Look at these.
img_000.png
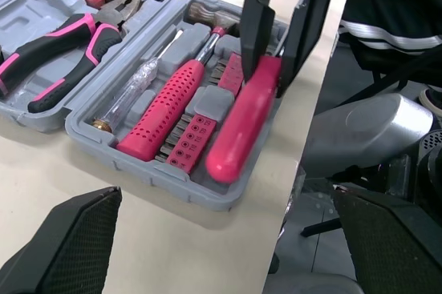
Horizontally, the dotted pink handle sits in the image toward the left.
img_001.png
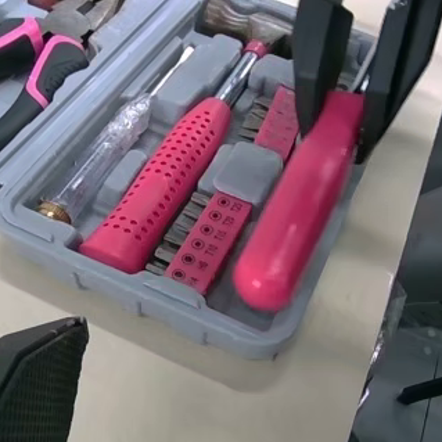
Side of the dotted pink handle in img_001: left.
